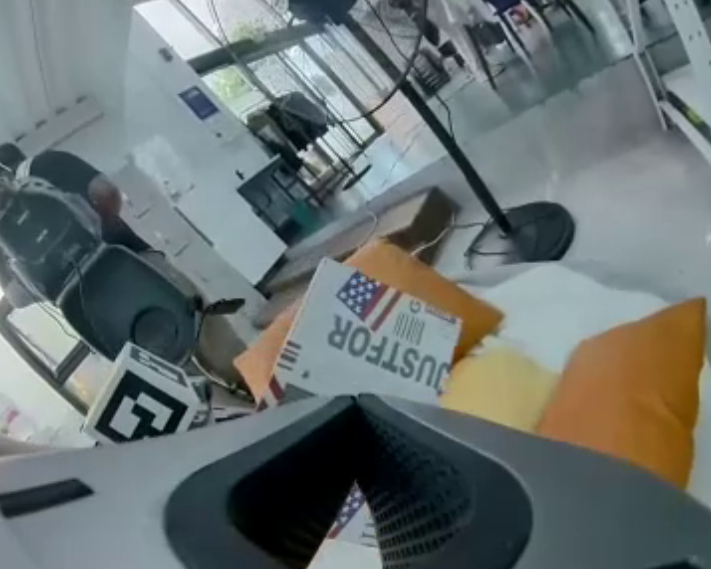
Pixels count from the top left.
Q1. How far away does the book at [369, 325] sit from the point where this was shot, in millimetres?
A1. 288 mm

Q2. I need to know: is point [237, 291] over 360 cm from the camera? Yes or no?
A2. no

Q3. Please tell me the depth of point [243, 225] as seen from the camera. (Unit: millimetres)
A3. 2710 mm

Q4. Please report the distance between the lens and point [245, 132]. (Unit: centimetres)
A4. 322 cm

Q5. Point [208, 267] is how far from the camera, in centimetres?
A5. 242 cm

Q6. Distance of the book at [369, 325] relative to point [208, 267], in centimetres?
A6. 249 cm

